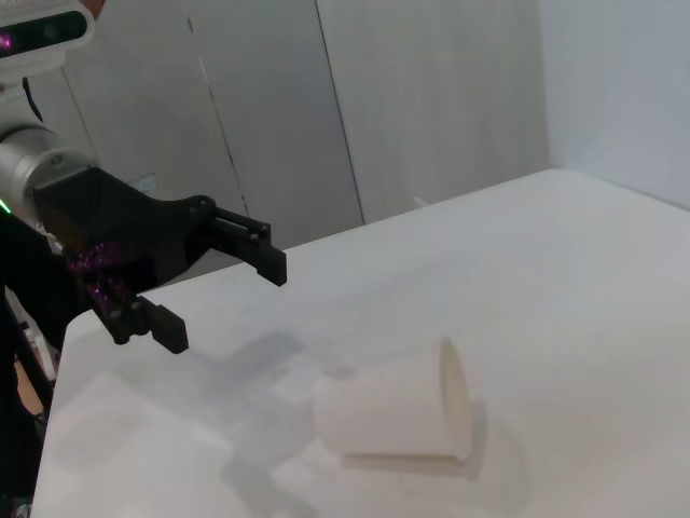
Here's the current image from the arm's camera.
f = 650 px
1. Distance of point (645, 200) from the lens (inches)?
27.6 in
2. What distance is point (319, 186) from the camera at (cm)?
181.3 cm
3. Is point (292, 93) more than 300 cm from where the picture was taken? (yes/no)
No
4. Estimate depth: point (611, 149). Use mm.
736 mm
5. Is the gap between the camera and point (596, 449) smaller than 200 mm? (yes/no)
No
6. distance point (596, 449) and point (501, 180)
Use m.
0.841 m
